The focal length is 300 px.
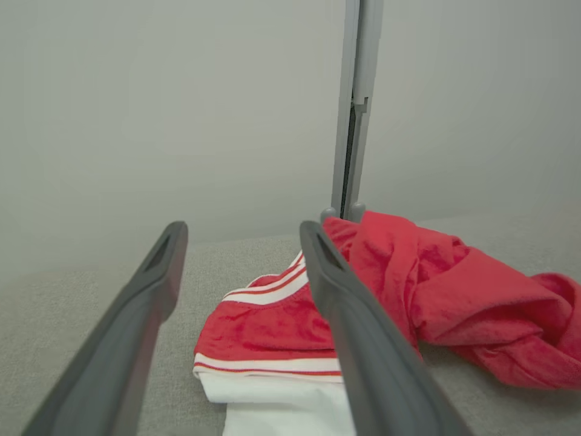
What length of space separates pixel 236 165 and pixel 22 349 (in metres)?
0.502

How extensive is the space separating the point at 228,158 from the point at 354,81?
1.087 feet

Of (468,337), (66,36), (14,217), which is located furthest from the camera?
(14,217)

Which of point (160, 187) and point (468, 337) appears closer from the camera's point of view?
point (468, 337)

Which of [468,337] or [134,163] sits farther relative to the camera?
[134,163]

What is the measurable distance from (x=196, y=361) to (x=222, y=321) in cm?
4.4

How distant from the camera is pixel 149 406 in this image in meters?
0.204

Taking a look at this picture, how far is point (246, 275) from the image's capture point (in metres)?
0.342

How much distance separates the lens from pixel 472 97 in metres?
0.738

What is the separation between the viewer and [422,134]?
75.6cm

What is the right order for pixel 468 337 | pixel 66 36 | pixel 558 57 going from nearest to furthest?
1. pixel 468 337
2. pixel 66 36
3. pixel 558 57

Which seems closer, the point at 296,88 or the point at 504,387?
the point at 504,387

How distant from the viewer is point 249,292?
0.281 m

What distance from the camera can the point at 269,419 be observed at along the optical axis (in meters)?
0.202

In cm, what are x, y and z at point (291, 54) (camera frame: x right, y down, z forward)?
(0.2, -33.0, 58.7)

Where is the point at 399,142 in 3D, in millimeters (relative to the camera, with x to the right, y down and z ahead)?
(263, -186, 754)

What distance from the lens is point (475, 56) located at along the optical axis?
691 mm

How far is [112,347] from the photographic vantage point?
5.7 cm

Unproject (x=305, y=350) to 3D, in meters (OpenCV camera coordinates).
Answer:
(0.011, 0.106, 0.240)

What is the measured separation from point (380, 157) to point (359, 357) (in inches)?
29.52

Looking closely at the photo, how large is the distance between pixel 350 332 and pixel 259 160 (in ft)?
2.063

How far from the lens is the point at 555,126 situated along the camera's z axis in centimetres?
83.0

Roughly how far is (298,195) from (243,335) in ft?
1.686
